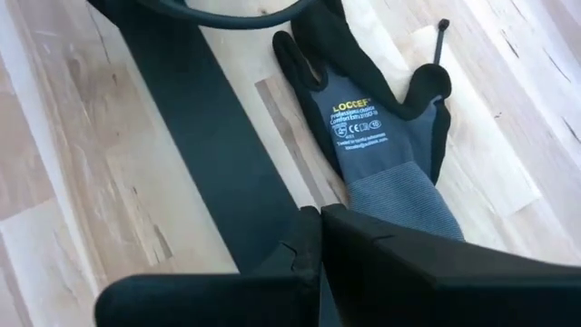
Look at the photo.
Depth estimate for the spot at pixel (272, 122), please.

24.6 cm.

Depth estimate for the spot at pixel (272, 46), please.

25.8 cm.

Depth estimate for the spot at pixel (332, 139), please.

23.5 cm.

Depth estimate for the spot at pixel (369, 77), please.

23.9 cm.

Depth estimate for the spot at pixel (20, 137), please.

23.2 cm.

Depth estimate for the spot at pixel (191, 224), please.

22.7 cm.

